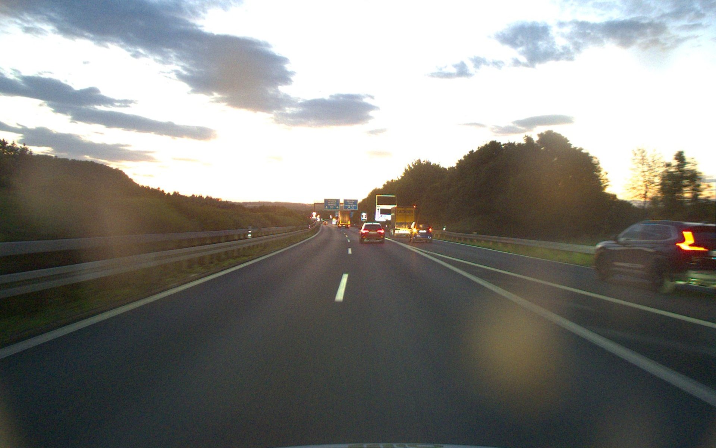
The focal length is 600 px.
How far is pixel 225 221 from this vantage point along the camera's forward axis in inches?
913

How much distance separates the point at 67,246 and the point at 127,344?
375 cm

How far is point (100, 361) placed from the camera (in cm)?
663

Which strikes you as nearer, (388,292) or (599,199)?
(388,292)

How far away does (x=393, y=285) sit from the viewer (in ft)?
48.2

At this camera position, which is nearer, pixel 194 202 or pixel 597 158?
pixel 194 202

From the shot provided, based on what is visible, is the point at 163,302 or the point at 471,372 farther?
the point at 163,302

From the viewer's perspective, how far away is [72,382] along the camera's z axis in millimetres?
5861

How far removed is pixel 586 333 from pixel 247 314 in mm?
5234

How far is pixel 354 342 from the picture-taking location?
772cm

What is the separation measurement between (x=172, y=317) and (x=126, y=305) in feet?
7.48

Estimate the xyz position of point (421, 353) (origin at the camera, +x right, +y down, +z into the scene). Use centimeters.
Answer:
(69, 152, 720)

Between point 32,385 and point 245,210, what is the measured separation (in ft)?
98.3

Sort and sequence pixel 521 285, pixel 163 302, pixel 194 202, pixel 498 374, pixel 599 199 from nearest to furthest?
pixel 498 374, pixel 163 302, pixel 521 285, pixel 194 202, pixel 599 199

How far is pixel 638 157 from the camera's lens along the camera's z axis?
236 feet

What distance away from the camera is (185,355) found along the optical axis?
699 centimetres

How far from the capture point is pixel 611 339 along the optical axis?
7.92m

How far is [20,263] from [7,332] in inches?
84.4

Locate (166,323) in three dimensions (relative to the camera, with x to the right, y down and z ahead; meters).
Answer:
(-2.97, 1.48, 9.09)

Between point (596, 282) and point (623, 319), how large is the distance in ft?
21.2

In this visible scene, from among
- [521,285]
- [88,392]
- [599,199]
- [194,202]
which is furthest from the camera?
[599,199]

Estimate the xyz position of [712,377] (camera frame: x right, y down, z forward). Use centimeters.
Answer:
(350, 150, 605)

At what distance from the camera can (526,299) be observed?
39.6 feet
